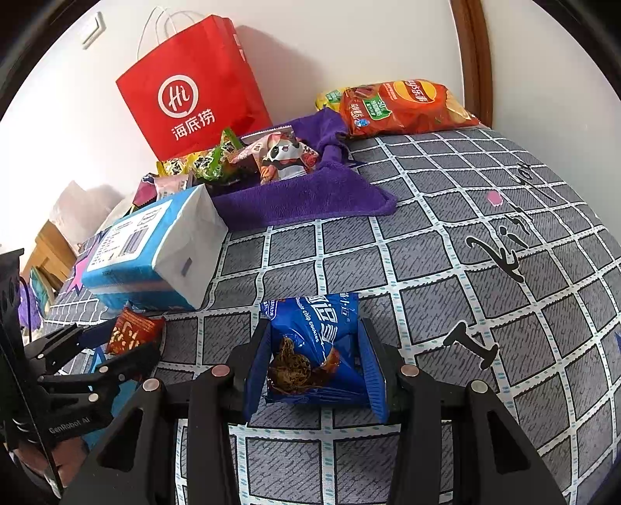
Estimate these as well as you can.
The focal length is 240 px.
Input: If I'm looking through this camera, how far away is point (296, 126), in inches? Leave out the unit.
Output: 12.5
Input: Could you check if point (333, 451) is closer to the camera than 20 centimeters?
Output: Yes
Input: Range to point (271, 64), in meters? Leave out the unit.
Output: 0.348
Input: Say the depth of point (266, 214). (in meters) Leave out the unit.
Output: 0.197
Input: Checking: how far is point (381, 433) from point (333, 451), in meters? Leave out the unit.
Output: 0.023
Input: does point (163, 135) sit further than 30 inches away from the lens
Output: No
